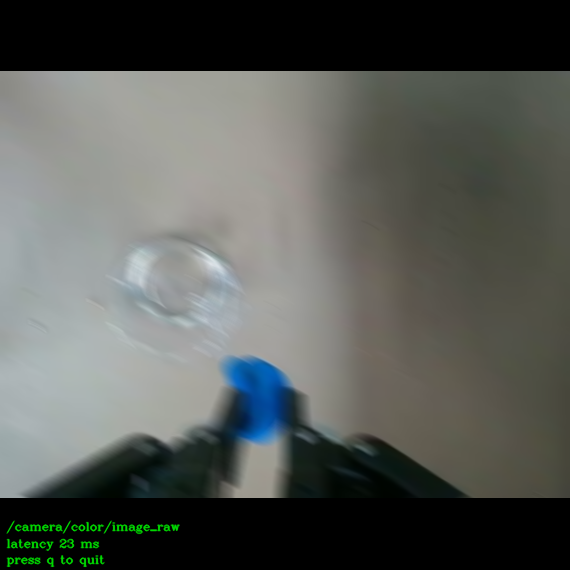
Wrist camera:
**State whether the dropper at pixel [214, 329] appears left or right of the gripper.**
Left.

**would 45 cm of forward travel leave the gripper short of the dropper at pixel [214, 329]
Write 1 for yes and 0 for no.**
0

